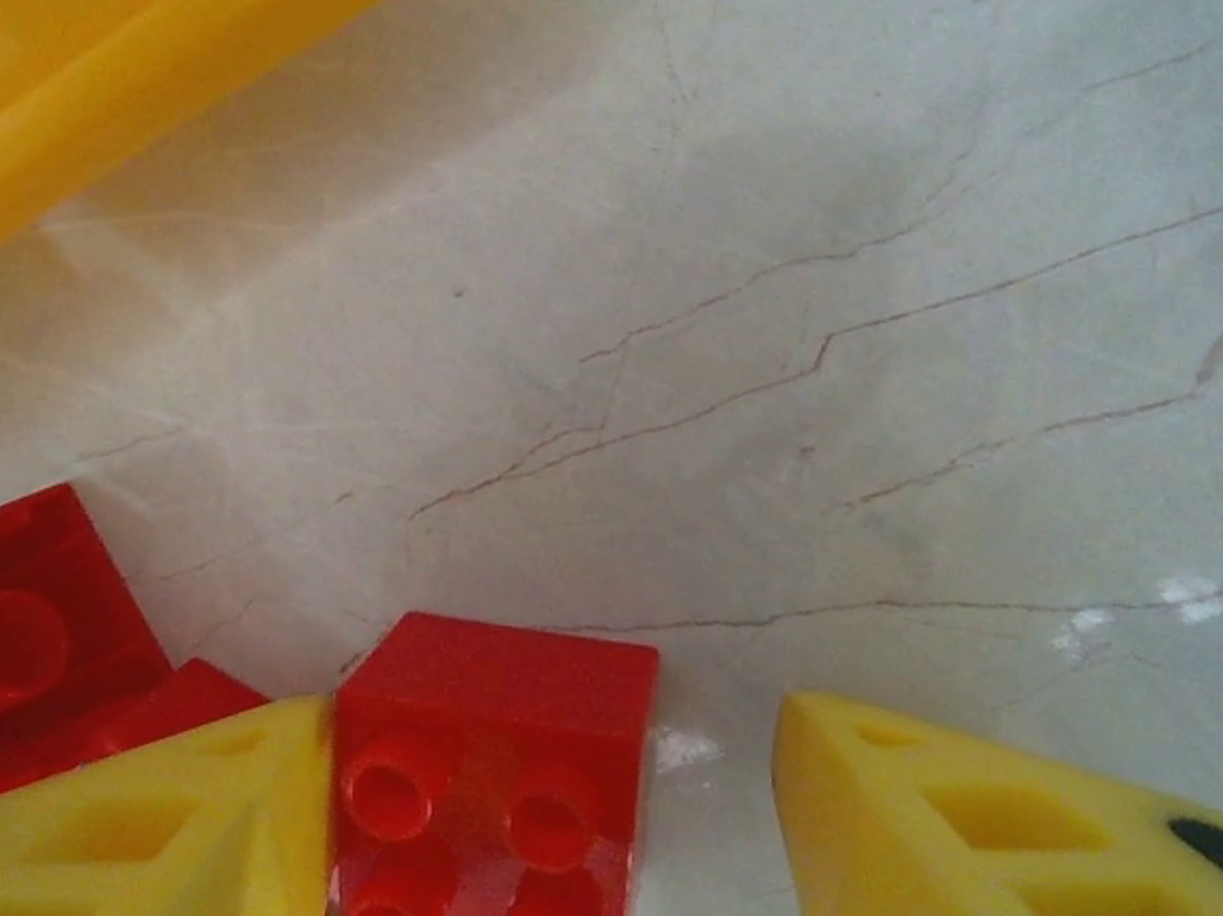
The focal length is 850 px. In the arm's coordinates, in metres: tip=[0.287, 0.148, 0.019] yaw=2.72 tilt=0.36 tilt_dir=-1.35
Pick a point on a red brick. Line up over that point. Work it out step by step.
Red brick: at (486, 764)
Where the gripper would land: (555, 738)
Gap right in the picture ≈ -0.005 m
Gap up in the picture ≈ 0.002 m
Picture right, in the arm's axes = (cos(yaw), sin(yaw)) = (cos(2.72), sin(2.72)) = (-0.912, 0.409)
Picture up, in the arm's axes = (-sin(yaw), cos(yaw)) = (-0.409, -0.912)
Move = gap right · picture right + gap up · picture up = -0.005 · (-0.912, 0.409) + 0.002 · (-0.409, -0.912) = (0.004, -0.004) m
Target = tip + move = (0.287, 0.148) + (0.004, -0.004) = (0.291, 0.144) m
Distance to move = √(0.004² + (-0.004)²) = 0.006 m
Lined up before moving (within 0.02 m)? 0.006 < 0.02, so yes
